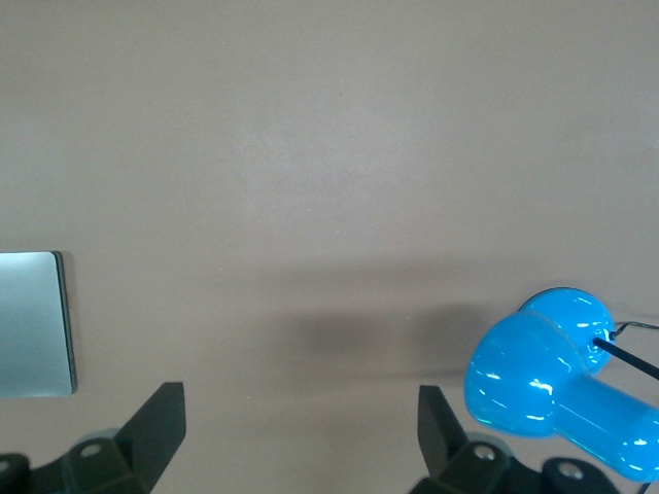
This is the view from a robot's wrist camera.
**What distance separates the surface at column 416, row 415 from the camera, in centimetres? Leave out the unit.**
57.5

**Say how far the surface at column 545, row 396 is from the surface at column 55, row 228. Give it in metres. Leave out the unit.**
0.626

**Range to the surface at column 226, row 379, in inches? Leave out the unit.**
22.7

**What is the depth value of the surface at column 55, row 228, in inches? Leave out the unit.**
21.9

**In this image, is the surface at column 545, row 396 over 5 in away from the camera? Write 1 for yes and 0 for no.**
1

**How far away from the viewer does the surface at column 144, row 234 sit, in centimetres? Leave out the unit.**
55.4

